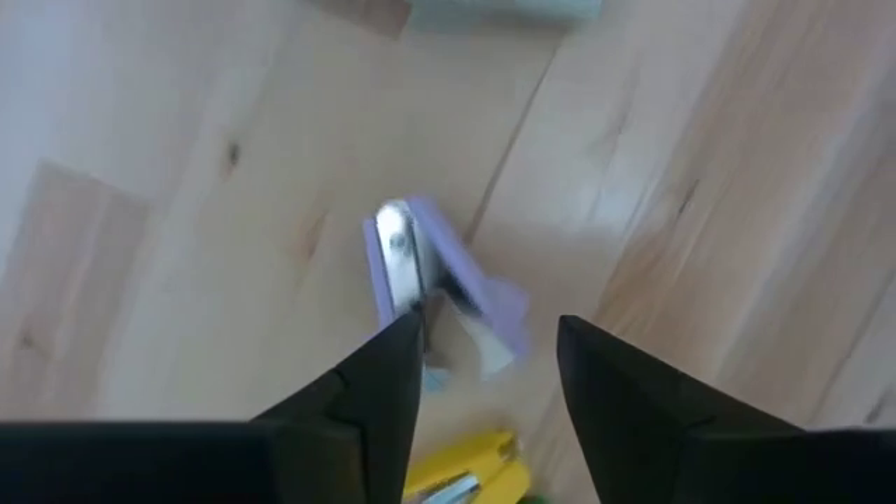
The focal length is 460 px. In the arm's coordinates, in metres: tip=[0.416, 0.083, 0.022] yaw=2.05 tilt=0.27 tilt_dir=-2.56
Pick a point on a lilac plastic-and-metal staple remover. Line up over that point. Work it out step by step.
Lilac plastic-and-metal staple remover: at (422, 261)
Where the gripper would land: (488, 309)
Offset right in the image ≈ -0.019 m
Offset up in the image ≈ 0.014 m
Image right, in the arm's axes = (cos(yaw), sin(yaw)) = (cos(2.05), sin(2.05)) = (-0.461, 0.887)
Image up, in the arm's axes = (-sin(yaw), cos(yaw)) = (-0.887, -0.461)
Move = offset right * image right + offset up * image up = -0.019 * (-0.461, 0.887) + 0.014 * (-0.887, -0.461) = (-0.004, -0.023) m
Goal = tip + move = (0.416, 0.083) + (-0.004, -0.023) = (0.412, 0.060) m
Length of the move = sqrt((-0.004)^2 + (-0.023)^2) = 0.023 m
Lined up before the move (within 0.02 m)? 0.023 >= 0.02, so no
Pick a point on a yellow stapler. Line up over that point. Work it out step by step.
Yellow stapler: at (473, 473)
Where the gripper would land: (488, 309)
Offset right in the image ≈ -0.003 m
Offset up in the image ≈ -0.049 m
Image right, in the arm's axes = (cos(yaw), sin(yaw)) = (cos(2.05), sin(2.05)) = (-0.461, 0.887)
Image up, in the arm's axes = (-sin(yaw), cos(yaw)) = (-0.887, -0.461)
Move = offset right * image right + offset up * image up = -0.003 * (-0.461, 0.887) + (-0.049) * (-0.887, -0.461) = (0.045, 0.020) m
Goal = tip + move = (0.416, 0.083) + (0.045, 0.020) = (0.461, 0.103) m
Length of the move = sqrt(0.045^2 + 0.020^2) = 0.049 m
Lined up before the move (within 0.02 m)? 0.049 >= 0.02, so no
